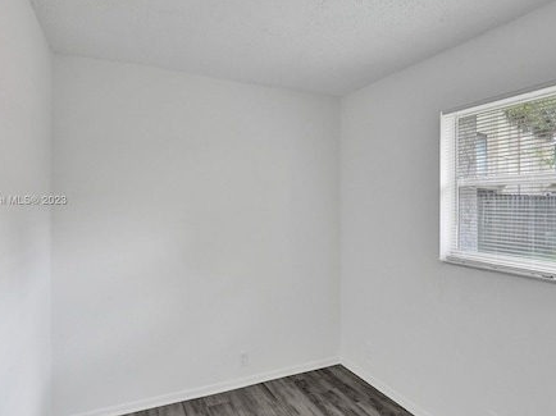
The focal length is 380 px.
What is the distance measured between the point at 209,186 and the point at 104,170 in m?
0.76

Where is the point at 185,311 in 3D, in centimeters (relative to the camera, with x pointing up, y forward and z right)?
(-82, 312, -72)

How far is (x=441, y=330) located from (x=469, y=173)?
3.53 ft

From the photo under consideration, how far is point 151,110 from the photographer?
3.01 m

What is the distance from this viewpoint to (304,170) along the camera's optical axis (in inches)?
140

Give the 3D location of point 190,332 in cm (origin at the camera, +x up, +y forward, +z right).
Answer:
(-99, 314, -68)

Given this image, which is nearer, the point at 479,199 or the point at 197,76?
the point at 479,199

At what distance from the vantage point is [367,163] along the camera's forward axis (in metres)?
3.30

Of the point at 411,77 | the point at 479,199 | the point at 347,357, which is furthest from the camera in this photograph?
the point at 347,357

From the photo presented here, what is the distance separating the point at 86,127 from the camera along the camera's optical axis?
285 cm

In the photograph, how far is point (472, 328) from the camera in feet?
7.46

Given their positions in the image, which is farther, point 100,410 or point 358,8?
point 100,410

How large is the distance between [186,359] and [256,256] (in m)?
0.97

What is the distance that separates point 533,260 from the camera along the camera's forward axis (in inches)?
76.8

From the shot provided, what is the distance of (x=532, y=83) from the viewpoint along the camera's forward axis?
6.28ft

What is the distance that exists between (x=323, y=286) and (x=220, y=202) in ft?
4.20

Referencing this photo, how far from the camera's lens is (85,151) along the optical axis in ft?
9.32

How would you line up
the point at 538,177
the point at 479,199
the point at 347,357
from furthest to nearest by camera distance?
the point at 347,357
the point at 479,199
the point at 538,177

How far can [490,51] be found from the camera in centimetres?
214

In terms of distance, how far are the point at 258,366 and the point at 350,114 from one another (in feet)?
7.96

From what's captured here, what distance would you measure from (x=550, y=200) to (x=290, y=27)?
68.6 inches

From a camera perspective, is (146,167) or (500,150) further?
(146,167)

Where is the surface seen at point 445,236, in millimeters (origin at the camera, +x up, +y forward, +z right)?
(-191, 2510, 1147)
